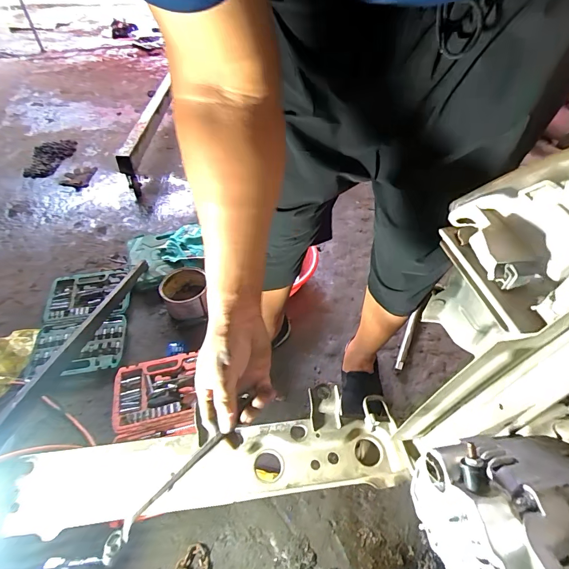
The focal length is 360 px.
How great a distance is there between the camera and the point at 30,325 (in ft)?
4.044

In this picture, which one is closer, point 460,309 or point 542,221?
point 542,221

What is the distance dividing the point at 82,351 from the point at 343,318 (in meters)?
0.763

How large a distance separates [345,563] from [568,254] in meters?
0.729

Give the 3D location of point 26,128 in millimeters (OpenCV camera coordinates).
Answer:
(-1436, -869, 1981)

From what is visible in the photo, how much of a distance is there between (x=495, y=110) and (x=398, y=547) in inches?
32.24

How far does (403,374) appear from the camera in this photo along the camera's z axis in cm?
100.3

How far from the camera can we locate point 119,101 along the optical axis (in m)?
2.369

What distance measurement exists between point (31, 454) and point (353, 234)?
121.6 cm

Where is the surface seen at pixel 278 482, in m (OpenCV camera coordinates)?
(-0.008, 0.302, 0.543)

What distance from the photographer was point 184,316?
1070 millimetres

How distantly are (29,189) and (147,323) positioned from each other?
1.003m

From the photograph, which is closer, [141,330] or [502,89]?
[502,89]

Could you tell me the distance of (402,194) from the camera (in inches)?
22.64

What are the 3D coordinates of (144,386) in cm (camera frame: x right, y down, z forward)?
(-36.6, 26.6, 93.3)

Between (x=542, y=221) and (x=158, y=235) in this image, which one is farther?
(x=158, y=235)

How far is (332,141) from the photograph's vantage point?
539 millimetres

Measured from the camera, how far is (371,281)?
2.618 ft

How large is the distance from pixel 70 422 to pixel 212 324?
71.3cm

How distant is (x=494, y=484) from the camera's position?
25.5 centimetres

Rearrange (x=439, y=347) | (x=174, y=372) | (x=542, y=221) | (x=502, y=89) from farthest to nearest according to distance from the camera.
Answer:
1. (x=439, y=347)
2. (x=174, y=372)
3. (x=502, y=89)
4. (x=542, y=221)

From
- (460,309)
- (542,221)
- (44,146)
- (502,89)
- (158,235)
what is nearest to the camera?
(542,221)

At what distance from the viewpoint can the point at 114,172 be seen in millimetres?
1701
